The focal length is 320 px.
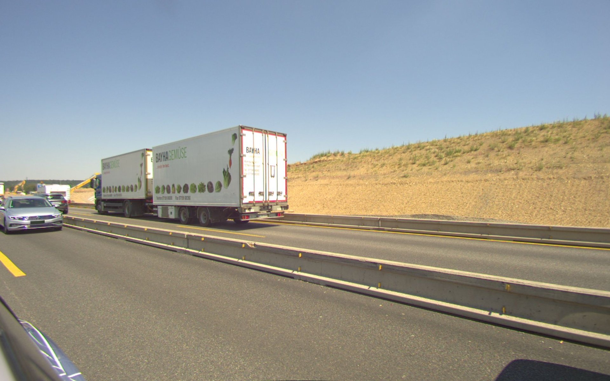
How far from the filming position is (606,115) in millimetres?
39151

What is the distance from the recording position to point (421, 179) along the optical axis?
39.5 m

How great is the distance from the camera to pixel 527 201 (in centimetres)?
2889

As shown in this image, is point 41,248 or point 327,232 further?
point 327,232

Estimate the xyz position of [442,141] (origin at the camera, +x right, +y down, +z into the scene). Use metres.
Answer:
(22.98, -7.52, 51.14)

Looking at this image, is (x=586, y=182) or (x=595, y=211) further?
(x=586, y=182)

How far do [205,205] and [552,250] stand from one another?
12.1 metres

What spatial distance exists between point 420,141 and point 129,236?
50.3 meters

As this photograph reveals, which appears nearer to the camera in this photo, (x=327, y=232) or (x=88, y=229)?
(x=327, y=232)

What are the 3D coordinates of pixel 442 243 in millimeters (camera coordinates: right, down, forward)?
(4029, 1503, 8966)

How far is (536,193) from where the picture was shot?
96.3 ft

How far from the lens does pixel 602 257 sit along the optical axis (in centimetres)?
681

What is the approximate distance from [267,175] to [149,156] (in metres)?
9.07

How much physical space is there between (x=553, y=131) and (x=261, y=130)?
45.2m

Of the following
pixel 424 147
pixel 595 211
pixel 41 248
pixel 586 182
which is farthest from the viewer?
pixel 424 147

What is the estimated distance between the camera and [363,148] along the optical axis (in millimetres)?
69174

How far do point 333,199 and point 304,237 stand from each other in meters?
33.4

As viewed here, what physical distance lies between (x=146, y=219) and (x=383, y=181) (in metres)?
31.2

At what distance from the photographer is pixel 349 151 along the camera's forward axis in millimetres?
70661

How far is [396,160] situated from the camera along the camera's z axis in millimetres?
52040

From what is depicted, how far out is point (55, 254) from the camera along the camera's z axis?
7928 mm

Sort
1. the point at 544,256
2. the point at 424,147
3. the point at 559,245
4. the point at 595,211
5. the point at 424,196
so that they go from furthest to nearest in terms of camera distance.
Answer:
the point at 424,147 > the point at 424,196 > the point at 595,211 > the point at 559,245 > the point at 544,256

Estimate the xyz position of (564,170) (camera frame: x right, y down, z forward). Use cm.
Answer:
(2561, -174, 3072)
